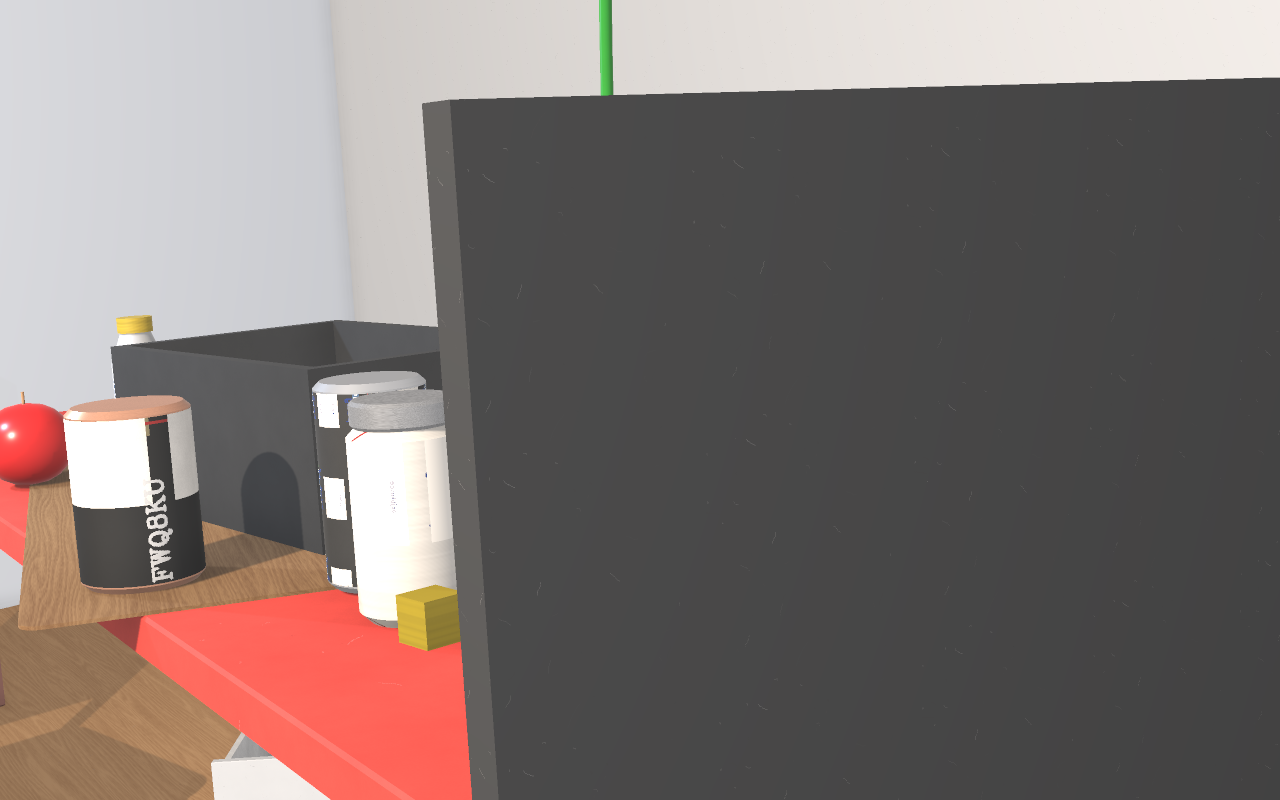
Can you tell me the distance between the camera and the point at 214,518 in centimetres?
115.0

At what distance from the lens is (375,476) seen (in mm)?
852

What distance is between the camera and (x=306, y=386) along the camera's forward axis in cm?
102.5

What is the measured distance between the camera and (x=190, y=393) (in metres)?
1.152

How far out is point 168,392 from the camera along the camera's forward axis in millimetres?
1179

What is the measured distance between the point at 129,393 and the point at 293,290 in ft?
12.174

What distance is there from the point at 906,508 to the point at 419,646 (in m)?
0.307

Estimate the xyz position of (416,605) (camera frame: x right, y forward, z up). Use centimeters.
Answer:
(-11.4, 82.6, -10.5)

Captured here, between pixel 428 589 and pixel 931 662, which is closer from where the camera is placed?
pixel 931 662

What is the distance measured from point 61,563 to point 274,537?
0.136 metres

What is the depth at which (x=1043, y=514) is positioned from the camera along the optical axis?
670 millimetres

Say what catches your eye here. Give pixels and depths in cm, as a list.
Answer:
- can [135, 493]: 95.4 cm
- block [428, 617]: 82.3 cm

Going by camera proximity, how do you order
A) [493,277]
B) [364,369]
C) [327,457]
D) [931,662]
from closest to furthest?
[493,277]
[931,662]
[327,457]
[364,369]

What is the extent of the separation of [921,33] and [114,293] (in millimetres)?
2316

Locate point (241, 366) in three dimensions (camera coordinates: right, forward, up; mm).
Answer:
(-267, 1088, 22)

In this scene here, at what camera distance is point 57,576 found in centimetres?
102.0

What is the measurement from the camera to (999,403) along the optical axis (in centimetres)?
65.0

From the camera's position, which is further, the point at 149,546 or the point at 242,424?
the point at 242,424
